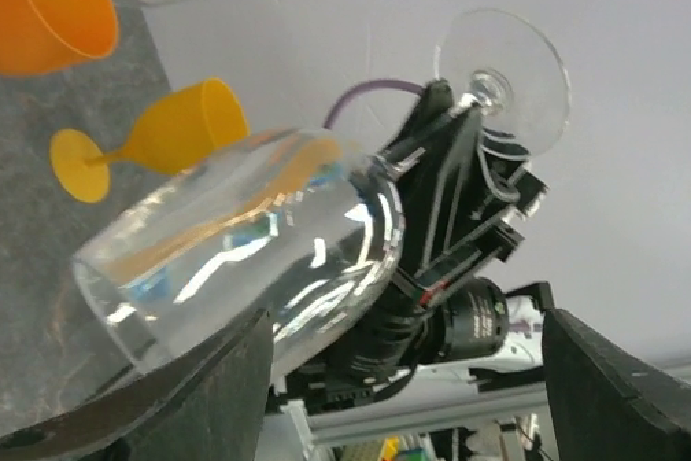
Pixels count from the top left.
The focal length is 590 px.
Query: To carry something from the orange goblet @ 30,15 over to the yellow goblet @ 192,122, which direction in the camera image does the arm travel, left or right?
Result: right
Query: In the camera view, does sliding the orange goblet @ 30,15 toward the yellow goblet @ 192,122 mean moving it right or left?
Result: right
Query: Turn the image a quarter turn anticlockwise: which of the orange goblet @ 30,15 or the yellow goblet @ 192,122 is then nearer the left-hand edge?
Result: the orange goblet
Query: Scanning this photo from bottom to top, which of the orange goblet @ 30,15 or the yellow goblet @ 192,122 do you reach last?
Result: the orange goblet
